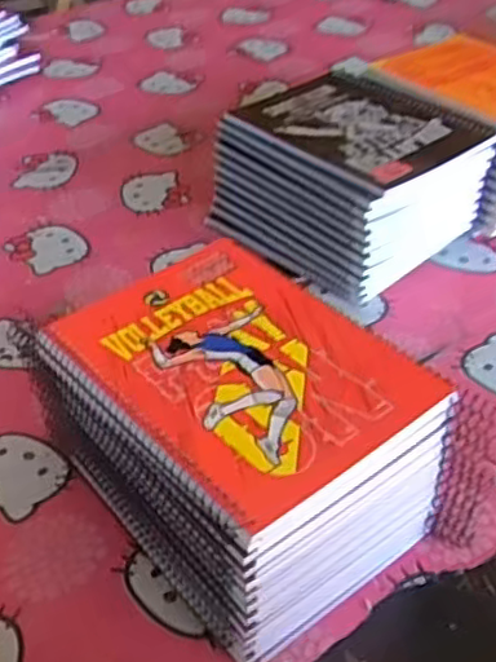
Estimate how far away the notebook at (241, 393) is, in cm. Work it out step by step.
Edges: (187, 257), (432, 499)
Actual span ~ 20.0 cm
Apparent span = sqrt((432 - 187)**2 + (499 - 257)**2) = 344 px
Focal length ~ 810 px
Distance = focal length * actual span / apparent span = 810 * 20.0 / 344 = 47.1 cm
